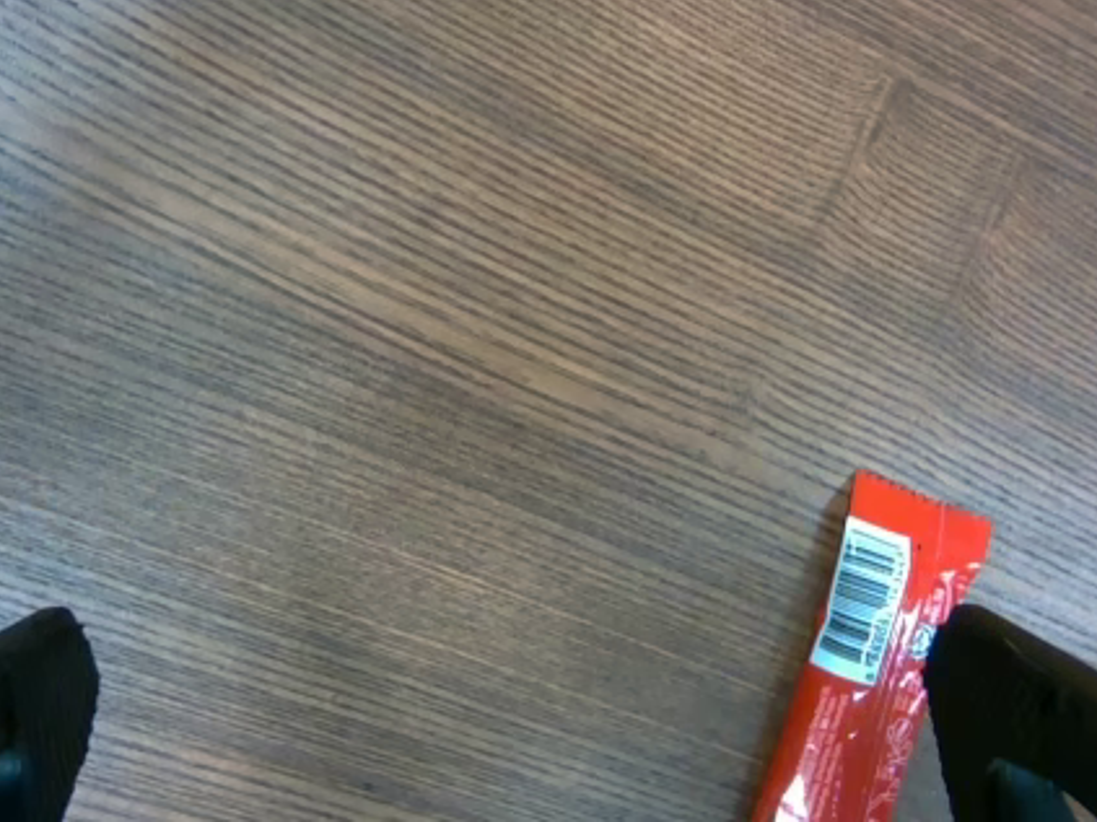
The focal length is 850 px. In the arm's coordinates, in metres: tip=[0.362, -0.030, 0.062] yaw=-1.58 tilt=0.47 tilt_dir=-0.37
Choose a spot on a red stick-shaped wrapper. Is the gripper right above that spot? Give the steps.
Red stick-shaped wrapper: pixel (864, 665)
Spot straight below the gripper: (446, 519)
Gap right in the picture: about 0.089 m
Gap up in the picture: about -0.032 m
Picture right, in the arm's axes = (cos(yaw), sin(yaw)) = (cos(-1.58), sin(-1.58)) = (-0.009, -1.000)
Picture up, in the arm's axes = (-sin(yaw), cos(yaw)) = (1.000, -0.009)
Move = gap right * picture right + gap up * picture up = 0.089 * (-0.009, -1.000) + (-0.032) * (1.000, -0.009) = (-0.033, -0.089) m
New position = tip + move = (0.362, -0.030) + (-0.033, -0.089) = (0.329, -0.119) m
Length of the move = sqrt((-0.033)^2 + (-0.089)^2) = 0.095 m
Lined up (within 0.02 m)? 0.095 >= 0.02, so no
